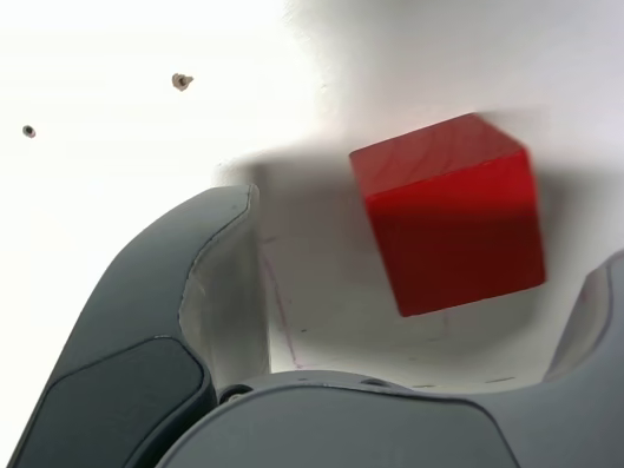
Can you tell how far the red cube is from the camera? (Unit: cm) Answer: 11.6
Before the grasp: does the red cube fit within a 10 centimeters grip aperture? Answer yes or no. Answer: yes
